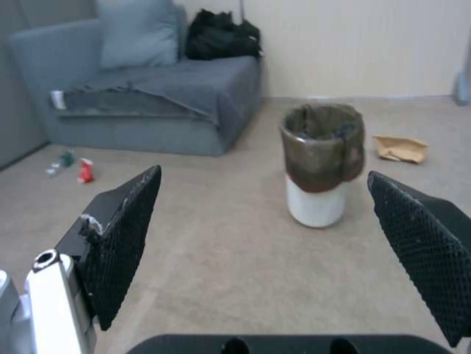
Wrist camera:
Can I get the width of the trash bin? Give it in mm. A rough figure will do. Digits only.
228
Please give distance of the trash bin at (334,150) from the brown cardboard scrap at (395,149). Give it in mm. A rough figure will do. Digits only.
542
